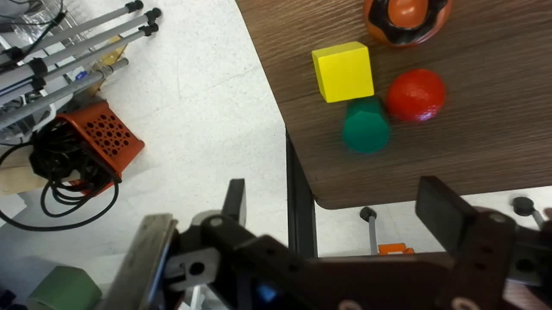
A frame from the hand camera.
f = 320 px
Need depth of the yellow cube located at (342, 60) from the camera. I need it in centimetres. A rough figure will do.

25 cm

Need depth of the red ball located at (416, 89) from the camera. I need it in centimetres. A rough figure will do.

24 cm

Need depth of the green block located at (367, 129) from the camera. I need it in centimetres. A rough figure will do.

26 cm

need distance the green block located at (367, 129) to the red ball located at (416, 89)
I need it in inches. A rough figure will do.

2 in

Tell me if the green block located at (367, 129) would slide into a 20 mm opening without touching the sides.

no

